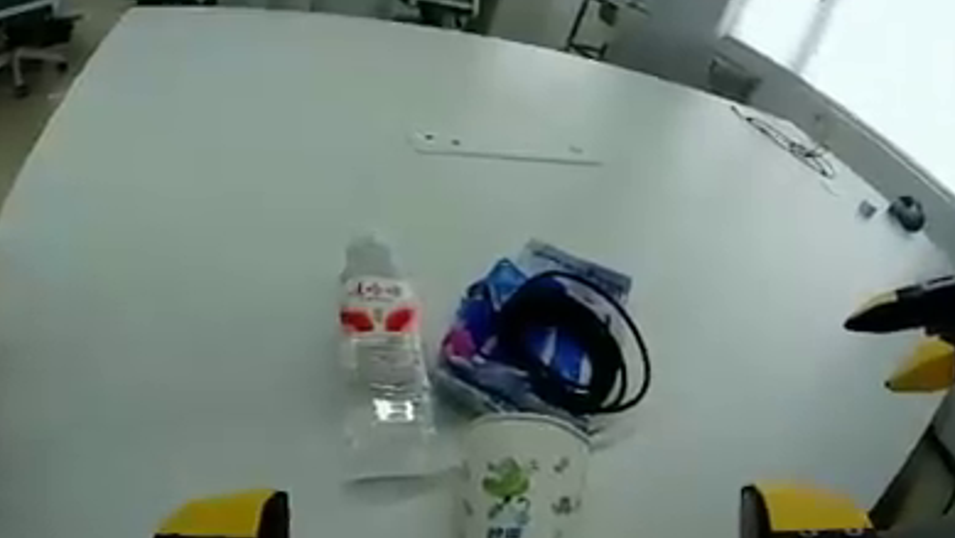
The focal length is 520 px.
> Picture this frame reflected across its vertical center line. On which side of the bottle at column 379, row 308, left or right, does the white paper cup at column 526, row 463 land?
left
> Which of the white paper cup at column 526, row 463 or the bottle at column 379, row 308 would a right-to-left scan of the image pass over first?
the white paper cup
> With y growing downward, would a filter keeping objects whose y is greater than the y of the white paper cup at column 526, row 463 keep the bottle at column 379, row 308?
no
